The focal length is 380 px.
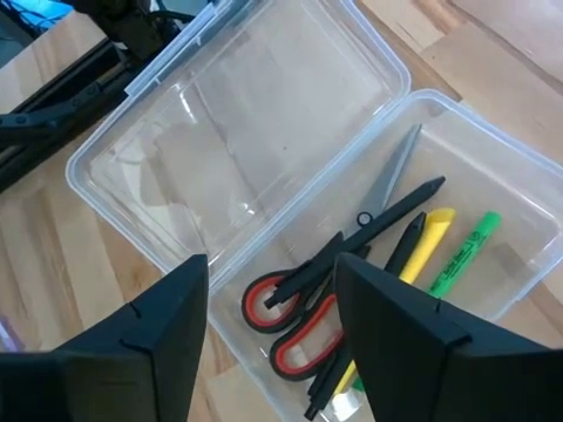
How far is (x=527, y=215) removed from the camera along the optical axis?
252 millimetres

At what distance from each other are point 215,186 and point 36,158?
0.717 feet

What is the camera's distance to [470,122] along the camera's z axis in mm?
279

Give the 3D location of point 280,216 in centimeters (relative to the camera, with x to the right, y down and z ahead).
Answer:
(-0.1, 0.4, 29.2)

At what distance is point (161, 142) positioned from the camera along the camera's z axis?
35.3 cm

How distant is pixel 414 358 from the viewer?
0.071 metres

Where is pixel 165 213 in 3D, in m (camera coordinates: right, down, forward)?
(-0.101, 0.002, 0.326)

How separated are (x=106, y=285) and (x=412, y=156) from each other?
10.62 inches

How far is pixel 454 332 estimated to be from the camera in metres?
0.067

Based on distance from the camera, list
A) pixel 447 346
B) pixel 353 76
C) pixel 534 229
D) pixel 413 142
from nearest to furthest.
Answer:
pixel 447 346 → pixel 534 229 → pixel 413 142 → pixel 353 76

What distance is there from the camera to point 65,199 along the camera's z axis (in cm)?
36.5

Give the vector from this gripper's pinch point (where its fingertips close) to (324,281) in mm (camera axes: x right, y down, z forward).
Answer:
(29, 30, 157)

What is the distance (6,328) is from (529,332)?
41.8cm

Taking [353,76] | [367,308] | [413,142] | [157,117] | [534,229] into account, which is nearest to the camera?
[367,308]

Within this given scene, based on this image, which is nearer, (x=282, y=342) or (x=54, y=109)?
(x=282, y=342)

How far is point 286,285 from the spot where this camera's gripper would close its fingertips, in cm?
15.8

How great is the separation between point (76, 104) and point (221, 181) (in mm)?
182

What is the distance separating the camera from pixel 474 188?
26.5cm

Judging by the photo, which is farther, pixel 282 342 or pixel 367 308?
pixel 282 342

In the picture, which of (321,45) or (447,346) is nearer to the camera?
(447,346)

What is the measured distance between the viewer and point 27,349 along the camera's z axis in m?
0.321

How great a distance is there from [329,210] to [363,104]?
0.294 feet

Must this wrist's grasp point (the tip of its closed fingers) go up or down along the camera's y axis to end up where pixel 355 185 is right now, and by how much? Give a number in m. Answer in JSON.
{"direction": "up", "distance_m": 0.037}

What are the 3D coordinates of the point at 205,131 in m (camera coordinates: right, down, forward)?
(-0.069, -0.072, 0.342)

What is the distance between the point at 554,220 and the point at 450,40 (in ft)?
0.497

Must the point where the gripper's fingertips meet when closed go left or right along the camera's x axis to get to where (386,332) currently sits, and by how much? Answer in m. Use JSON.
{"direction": "right", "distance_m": 0.022}

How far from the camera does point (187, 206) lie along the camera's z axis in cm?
32.2
